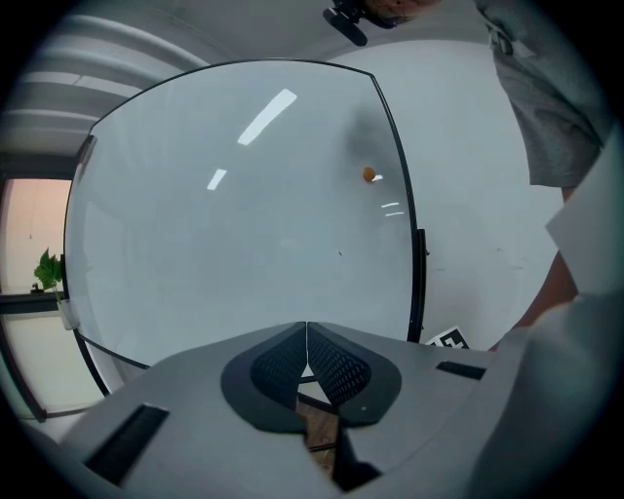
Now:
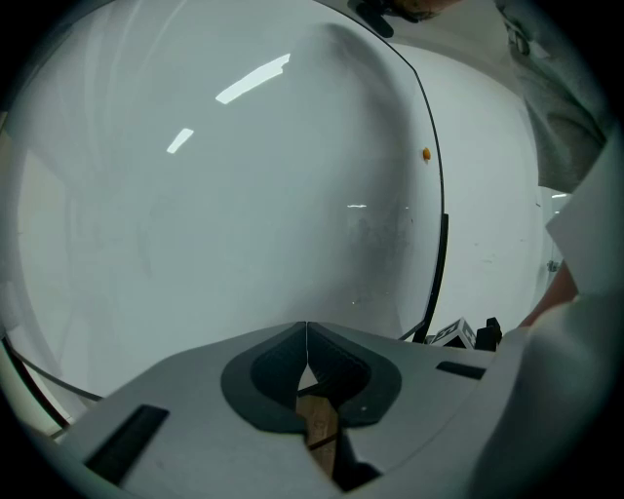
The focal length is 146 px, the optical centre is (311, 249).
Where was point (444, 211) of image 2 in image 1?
[417, 227]
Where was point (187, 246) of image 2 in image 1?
[177, 286]
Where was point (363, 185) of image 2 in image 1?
[266, 241]
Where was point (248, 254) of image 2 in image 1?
[200, 291]
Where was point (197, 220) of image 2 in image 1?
[179, 276]
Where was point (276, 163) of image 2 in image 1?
[206, 244]
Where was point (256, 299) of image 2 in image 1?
[207, 314]
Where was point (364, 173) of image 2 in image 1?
[267, 231]
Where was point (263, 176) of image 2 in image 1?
[202, 252]
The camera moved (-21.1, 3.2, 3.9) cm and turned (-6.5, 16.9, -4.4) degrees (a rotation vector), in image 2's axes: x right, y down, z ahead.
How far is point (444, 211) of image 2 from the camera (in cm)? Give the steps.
Match in image 1: (417, 227)
Lens distortion: too large to triangulate
Estimated depth ~ 32.3 cm
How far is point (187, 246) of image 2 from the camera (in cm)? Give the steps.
Match in image 1: (177, 286)
Lens distortion: too large to triangulate
Estimated depth ~ 10.2 cm
